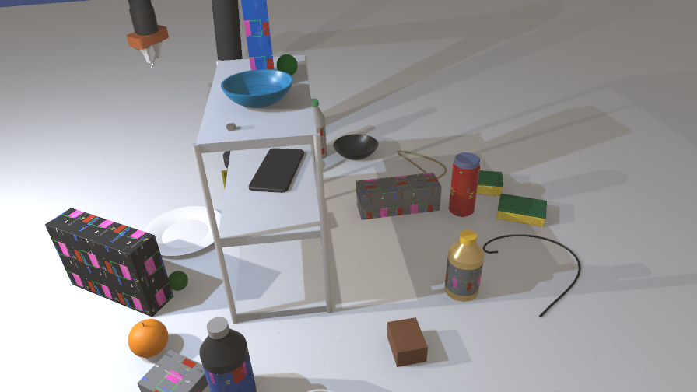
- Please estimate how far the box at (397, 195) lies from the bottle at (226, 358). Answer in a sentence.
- They're about 58.2 centimetres apart.
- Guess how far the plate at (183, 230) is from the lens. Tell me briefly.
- Maybe 117.0 centimetres.
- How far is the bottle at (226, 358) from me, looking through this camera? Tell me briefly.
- 72.1 centimetres from the camera.
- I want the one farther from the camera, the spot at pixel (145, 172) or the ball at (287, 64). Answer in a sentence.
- That's the spot at pixel (145, 172).
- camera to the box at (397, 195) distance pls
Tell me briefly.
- Depth: 116.8 centimetres.
